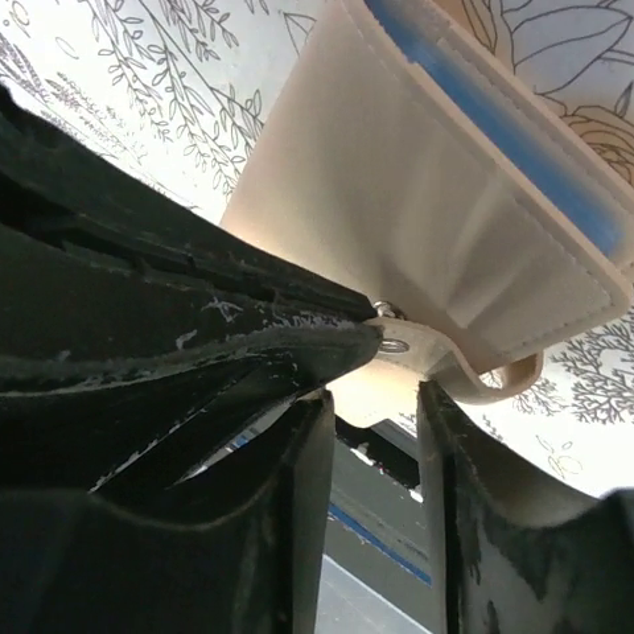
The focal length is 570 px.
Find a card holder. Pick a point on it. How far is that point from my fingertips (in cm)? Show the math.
Where the fingertips would meet: pixel (374, 394), depth ≈ 14.9 cm
Card holder: pixel (424, 190), depth ≈ 10.9 cm
Forward = object depth - fingertip depth = 10.9 - 14.9 = -4.0 cm
Right of the fingertips ≈ 1.0 cm
Down from the fingertips ≈ -4.4 cm
Total distance = sqrt(forward^2 + right^2 + down^2) = sqrt((-4.0)^2 + 1.0^2 + (-4.4)^2) = 6.0 cm
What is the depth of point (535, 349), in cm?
11.9
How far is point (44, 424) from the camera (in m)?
0.082
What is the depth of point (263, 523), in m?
0.076
